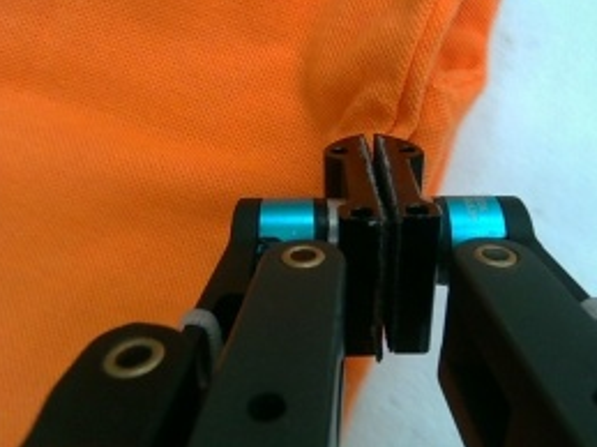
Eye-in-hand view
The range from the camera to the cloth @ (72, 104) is 0.130 meters.
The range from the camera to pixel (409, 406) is 0.125 meters.
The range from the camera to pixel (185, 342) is 0.064 meters.
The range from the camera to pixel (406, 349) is 0.093 meters.
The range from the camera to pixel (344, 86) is 0.123 meters.
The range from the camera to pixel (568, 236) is 0.135 meters.
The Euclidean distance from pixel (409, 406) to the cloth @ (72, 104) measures 0.115 meters.
